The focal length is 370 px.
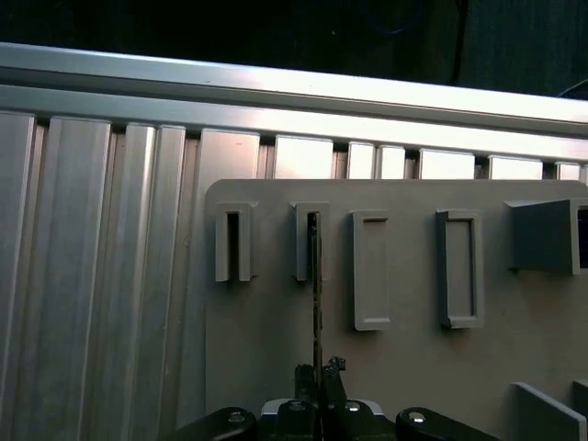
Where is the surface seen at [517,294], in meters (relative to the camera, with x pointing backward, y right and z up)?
(-0.192, 0.120, -0.037)

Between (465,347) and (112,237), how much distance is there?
19.3cm

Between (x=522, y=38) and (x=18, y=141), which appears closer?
(x=18, y=141)

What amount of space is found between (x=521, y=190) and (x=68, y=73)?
25.0 centimetres

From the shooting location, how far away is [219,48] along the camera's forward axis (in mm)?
1027

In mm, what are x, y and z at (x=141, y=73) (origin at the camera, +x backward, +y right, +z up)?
(-191, -80, 80)

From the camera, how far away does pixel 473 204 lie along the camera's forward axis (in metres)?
0.193

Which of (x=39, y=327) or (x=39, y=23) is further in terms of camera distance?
(x=39, y=23)

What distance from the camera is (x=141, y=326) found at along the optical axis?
18.7 cm

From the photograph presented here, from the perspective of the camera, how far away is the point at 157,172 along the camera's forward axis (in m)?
0.191

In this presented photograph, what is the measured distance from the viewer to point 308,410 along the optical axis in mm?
113

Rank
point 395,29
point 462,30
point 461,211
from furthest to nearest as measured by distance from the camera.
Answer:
point 395,29 → point 462,30 → point 461,211

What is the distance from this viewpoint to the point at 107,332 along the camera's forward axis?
186mm

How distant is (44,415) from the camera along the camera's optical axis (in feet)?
0.601

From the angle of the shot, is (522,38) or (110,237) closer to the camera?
(110,237)

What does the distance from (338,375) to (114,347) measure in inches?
4.59

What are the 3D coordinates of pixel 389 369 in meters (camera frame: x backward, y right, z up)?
(-0.187, 0.050, -0.075)

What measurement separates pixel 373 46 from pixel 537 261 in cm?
103.6

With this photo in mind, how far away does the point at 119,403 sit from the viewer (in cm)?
18.5

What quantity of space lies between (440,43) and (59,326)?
3.933ft

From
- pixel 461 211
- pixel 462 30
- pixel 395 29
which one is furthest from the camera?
pixel 395 29

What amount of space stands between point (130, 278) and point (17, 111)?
0.346 feet

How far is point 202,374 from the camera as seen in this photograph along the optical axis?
7.37 inches
